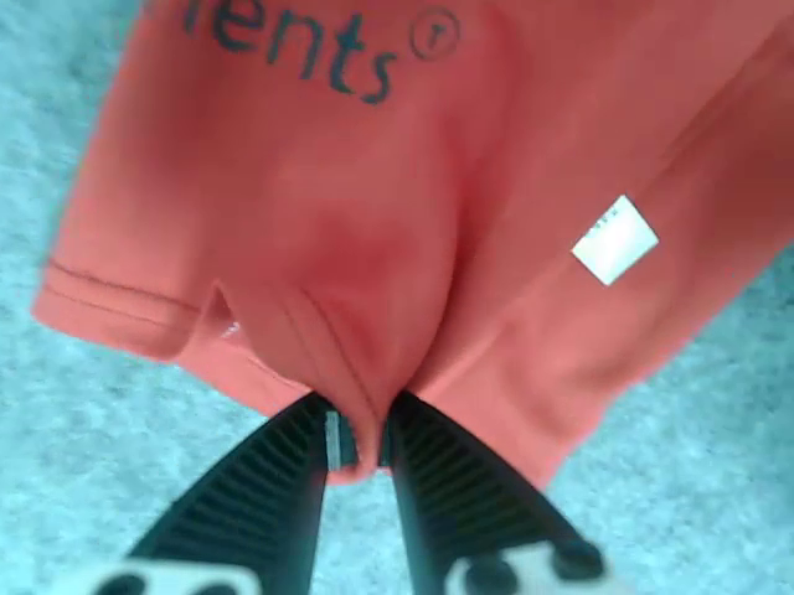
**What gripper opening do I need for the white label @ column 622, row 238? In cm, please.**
Around 2 cm across.

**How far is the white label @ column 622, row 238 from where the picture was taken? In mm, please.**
It's 143 mm away.

